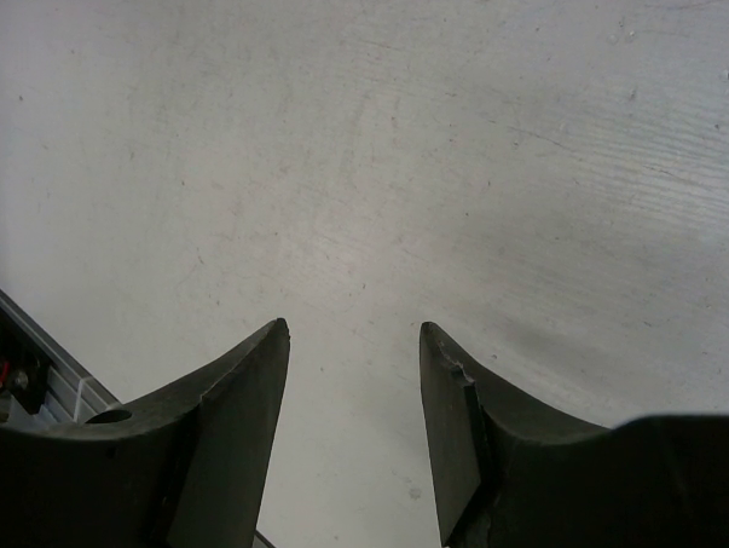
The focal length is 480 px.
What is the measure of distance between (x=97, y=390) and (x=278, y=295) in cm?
25.1

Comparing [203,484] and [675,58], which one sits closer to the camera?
[203,484]

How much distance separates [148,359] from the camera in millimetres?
380

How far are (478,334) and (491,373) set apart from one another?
0.129 m

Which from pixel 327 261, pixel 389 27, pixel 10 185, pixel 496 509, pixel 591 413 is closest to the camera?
pixel 496 509

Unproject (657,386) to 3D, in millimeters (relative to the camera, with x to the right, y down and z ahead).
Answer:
(117, 45, 185)

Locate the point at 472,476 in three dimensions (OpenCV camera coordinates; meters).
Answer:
(0.017, 0.031, 0.072)

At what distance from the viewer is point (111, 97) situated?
38.4 centimetres

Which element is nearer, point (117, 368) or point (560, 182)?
point (560, 182)

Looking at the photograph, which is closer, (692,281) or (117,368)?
(692,281)

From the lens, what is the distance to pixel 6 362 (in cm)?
51.1

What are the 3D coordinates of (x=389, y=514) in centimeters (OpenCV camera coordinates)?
(1.4, 13.4, 26.1)

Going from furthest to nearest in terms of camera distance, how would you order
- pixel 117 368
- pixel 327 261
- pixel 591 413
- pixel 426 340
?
pixel 117 368, pixel 327 261, pixel 591 413, pixel 426 340

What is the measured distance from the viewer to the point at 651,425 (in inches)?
1.29

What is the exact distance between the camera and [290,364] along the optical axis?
0.295 m

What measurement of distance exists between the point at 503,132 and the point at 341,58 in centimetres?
10.3

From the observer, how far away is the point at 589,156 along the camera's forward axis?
0.638ft

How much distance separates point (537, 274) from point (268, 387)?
137 millimetres

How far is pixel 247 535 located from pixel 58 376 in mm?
466

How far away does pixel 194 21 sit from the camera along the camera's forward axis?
1.064ft

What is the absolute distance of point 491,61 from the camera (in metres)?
0.215

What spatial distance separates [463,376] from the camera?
0.319ft

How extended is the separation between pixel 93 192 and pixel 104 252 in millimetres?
52
